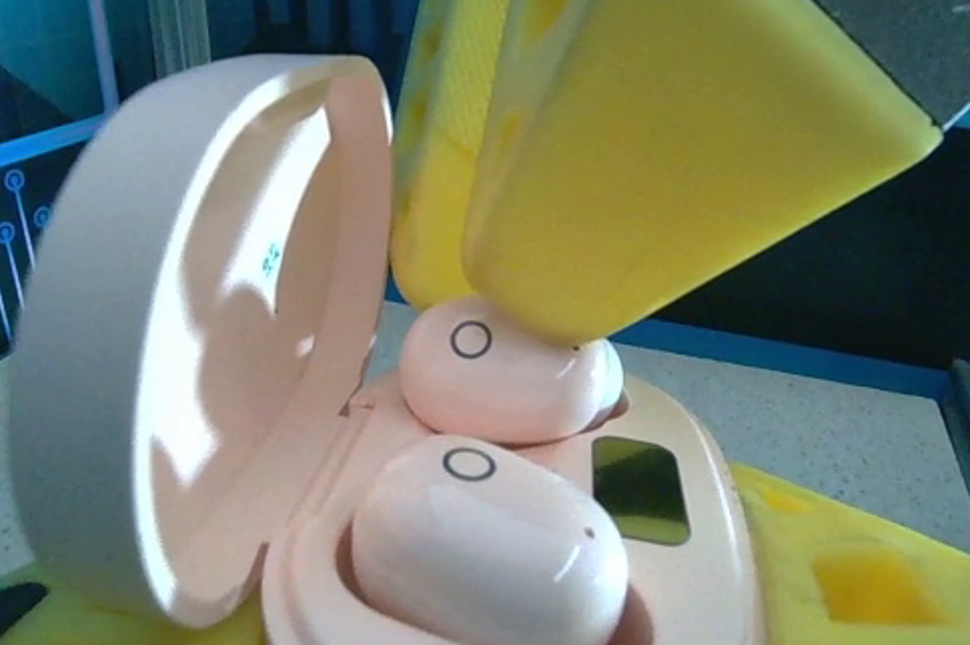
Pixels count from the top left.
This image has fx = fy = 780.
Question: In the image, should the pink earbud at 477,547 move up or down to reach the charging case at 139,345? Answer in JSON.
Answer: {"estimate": "up"}

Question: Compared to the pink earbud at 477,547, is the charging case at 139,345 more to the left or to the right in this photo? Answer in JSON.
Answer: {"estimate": "left"}

